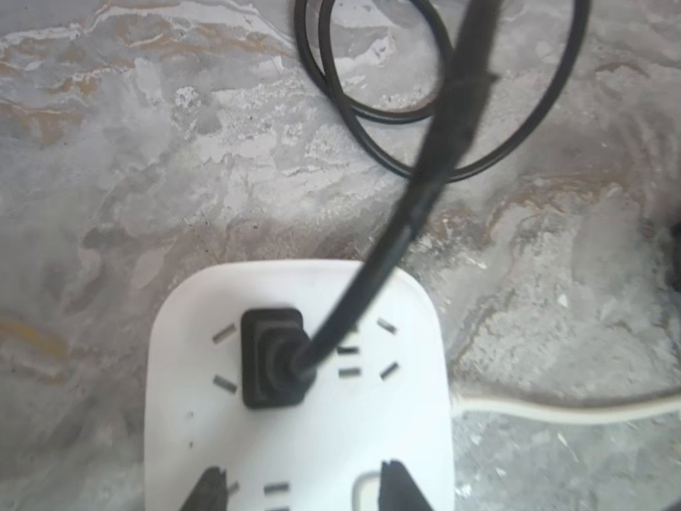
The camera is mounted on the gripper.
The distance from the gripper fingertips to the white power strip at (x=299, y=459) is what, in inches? around 1.1 inches
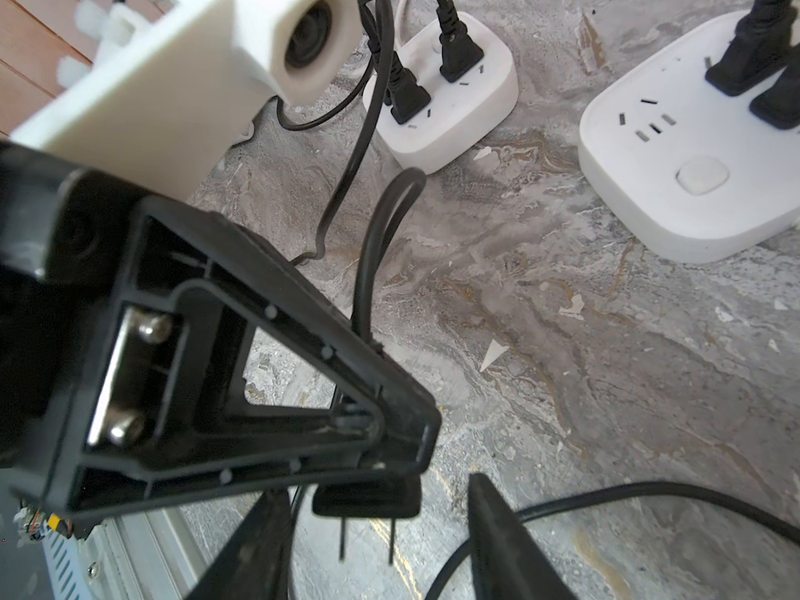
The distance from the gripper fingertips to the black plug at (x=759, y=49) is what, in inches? around 8.9 inches
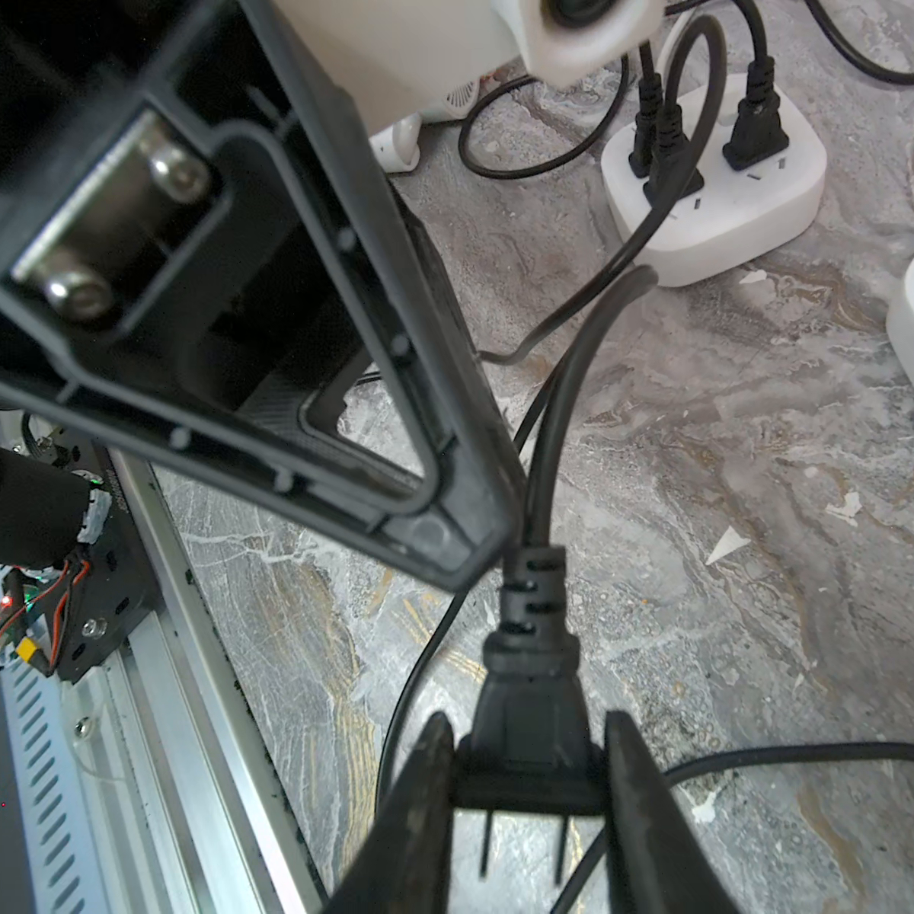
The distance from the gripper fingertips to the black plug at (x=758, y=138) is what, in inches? around 10.4 inches
